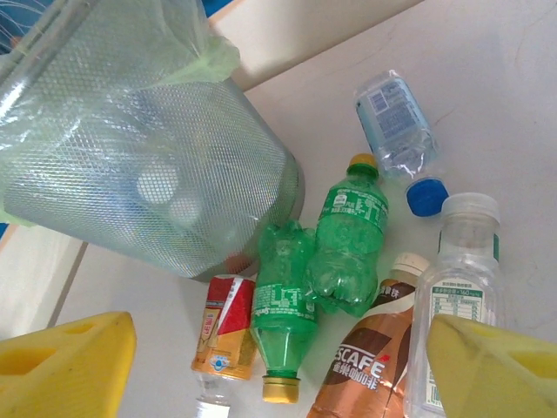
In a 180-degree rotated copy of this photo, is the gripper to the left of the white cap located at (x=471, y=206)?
no

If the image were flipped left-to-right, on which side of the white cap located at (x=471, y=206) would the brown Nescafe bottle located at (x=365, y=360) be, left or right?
right

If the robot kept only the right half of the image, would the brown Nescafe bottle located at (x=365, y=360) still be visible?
yes

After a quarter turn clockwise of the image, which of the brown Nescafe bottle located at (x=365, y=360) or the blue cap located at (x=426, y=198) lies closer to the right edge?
the blue cap

